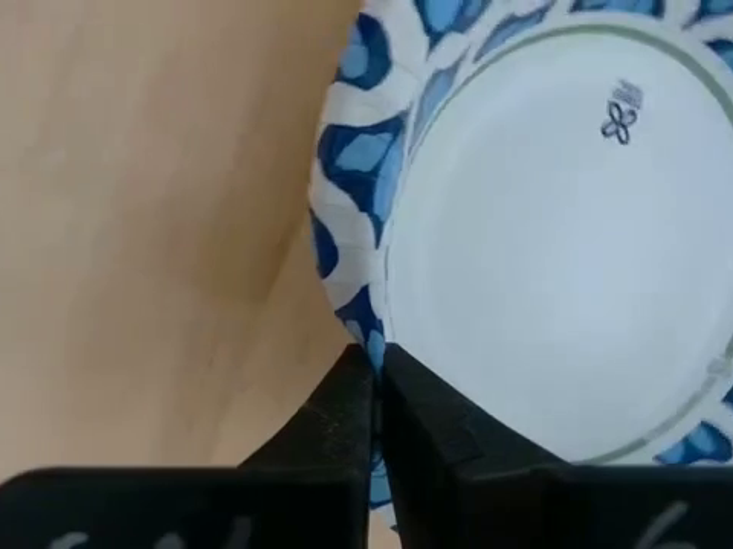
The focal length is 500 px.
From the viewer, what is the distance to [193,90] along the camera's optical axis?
0.408 feet

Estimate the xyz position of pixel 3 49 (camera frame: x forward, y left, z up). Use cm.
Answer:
(11.0, 8.6, 5.3)

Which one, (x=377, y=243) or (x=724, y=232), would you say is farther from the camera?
(x=724, y=232)

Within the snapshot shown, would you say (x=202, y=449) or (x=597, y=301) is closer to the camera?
(x=202, y=449)

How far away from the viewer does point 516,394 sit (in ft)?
0.51

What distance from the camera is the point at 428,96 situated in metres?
0.11

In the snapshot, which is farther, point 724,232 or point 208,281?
point 724,232

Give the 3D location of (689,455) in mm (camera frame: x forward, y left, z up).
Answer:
(165, -104, -58)

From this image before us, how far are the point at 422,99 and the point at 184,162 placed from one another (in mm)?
62

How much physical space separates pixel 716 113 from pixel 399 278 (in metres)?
0.12

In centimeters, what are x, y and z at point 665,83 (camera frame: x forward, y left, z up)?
(15.5, -9.0, 5.8)

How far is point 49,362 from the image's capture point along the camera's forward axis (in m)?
0.12

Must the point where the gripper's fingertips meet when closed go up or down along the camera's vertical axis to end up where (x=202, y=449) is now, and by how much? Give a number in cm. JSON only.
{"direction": "down", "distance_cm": 2.9}

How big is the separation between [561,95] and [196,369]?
5.06 inches

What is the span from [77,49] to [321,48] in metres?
0.06

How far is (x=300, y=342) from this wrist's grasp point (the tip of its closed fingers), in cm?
3.6

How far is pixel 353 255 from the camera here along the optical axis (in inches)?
3.79

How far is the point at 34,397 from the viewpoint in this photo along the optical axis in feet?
0.39

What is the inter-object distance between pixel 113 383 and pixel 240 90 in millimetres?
84

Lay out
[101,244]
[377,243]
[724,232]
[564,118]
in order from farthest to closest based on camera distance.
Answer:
[724,232] > [564,118] > [101,244] > [377,243]

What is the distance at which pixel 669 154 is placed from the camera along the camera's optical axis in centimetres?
16.0

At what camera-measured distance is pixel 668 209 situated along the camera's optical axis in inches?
6.44

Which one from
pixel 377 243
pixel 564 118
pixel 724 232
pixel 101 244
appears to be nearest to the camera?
pixel 377 243

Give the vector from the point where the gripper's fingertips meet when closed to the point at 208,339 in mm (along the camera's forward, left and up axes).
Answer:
(21, 45, 2)

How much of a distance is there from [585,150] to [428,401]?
10.9cm

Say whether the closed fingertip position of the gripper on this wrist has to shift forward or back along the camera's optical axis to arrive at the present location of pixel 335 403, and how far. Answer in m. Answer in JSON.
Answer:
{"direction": "back", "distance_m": 0.035}

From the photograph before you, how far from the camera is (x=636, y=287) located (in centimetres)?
16.4
